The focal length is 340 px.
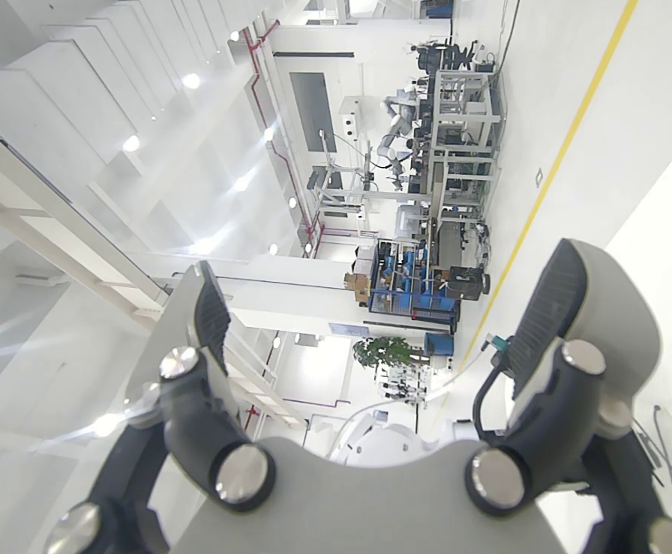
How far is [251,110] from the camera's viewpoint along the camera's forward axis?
277.23 inches

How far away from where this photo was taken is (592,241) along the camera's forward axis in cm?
165.7

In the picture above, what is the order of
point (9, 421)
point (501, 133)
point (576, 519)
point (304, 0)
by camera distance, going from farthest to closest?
point (304, 0) → point (9, 421) → point (501, 133) → point (576, 519)

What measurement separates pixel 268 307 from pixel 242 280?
83.2 centimetres

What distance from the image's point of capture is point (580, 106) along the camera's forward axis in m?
1.80

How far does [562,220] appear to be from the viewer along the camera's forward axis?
79.22 inches

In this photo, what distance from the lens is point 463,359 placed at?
483.0 centimetres

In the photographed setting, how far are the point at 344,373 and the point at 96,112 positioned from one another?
6.82 meters

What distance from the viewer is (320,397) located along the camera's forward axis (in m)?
8.64

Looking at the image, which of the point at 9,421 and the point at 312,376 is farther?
the point at 312,376

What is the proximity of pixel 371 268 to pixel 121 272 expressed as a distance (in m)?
3.70

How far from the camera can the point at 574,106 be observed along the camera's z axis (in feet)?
6.15

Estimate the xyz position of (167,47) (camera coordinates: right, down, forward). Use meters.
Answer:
(-2.363, -3.285, 4.685)

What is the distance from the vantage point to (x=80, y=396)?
5823 mm

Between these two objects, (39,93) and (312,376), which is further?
(312,376)

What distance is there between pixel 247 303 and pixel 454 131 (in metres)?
4.61

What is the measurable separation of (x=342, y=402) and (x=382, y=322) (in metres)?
3.54

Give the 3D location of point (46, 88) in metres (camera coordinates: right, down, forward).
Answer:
(-3.102, -2.069, 3.782)

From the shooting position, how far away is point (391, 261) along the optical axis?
5.76 m

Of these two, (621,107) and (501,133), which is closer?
(621,107)

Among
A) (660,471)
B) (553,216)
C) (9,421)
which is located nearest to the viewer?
(660,471)

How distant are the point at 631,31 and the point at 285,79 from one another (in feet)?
26.01

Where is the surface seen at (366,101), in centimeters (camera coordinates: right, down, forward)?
(75.8, -425.6, 754.9)
